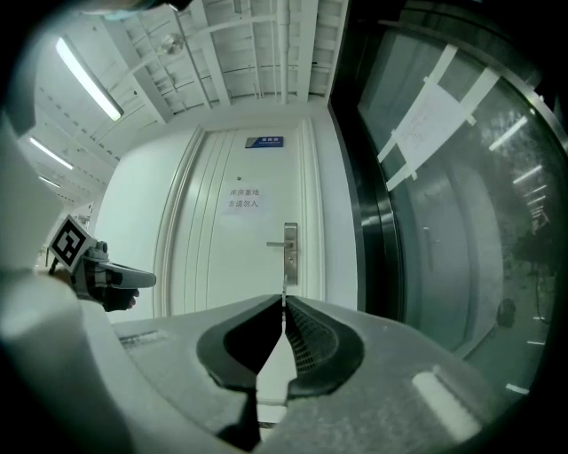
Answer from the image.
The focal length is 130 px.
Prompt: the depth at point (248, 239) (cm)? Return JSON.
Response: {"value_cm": 73}

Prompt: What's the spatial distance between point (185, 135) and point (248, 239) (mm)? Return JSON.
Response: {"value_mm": 1213}

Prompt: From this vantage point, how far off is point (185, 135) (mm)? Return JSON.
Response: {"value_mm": 941}

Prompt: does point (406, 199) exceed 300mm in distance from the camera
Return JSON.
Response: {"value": true}

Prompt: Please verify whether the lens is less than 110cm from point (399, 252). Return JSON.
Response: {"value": true}

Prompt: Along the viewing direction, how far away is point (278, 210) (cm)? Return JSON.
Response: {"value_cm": 77}

